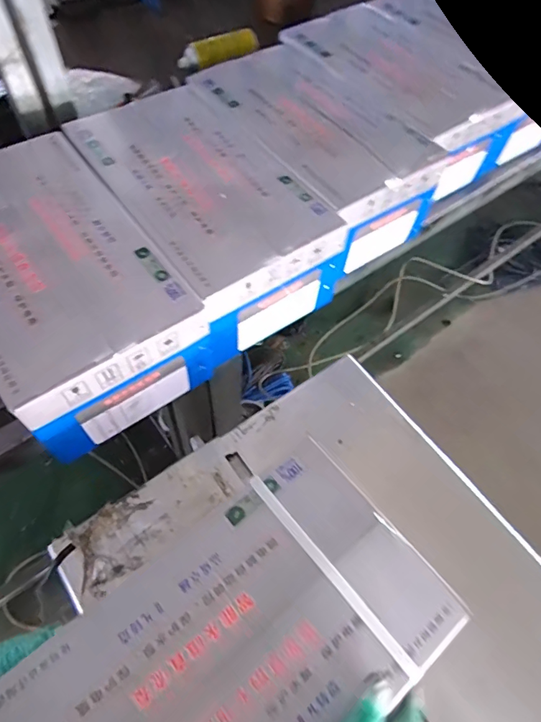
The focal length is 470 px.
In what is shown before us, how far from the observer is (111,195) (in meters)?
0.625

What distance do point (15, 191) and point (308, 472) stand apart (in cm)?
51.3

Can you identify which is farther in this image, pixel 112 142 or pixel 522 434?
pixel 522 434

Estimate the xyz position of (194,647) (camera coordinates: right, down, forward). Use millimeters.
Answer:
(-67, 254, 415)

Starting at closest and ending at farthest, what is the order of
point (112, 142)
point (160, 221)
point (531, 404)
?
point (160, 221) → point (112, 142) → point (531, 404)

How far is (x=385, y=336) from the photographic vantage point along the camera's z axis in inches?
59.15

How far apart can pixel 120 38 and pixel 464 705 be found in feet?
4.715

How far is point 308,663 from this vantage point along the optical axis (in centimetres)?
41.1

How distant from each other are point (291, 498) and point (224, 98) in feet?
2.072

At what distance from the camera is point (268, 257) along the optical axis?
588mm

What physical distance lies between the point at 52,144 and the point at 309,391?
520mm

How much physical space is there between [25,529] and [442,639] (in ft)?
4.035

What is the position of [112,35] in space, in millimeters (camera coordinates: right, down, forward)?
(-376, -773, 1112)

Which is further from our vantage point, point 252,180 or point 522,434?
point 522,434

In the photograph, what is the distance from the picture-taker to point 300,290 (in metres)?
0.680

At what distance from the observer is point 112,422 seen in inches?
23.46

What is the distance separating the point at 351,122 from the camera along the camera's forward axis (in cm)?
74.2

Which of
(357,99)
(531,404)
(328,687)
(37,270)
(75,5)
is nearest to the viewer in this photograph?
(328,687)

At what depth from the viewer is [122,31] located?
3.655 ft

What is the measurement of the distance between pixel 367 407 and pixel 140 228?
42.6 cm

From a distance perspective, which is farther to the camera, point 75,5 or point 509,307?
point 509,307

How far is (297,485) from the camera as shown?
0.494 m

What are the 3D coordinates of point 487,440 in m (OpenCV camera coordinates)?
(0.744, 0.272, 1.607)
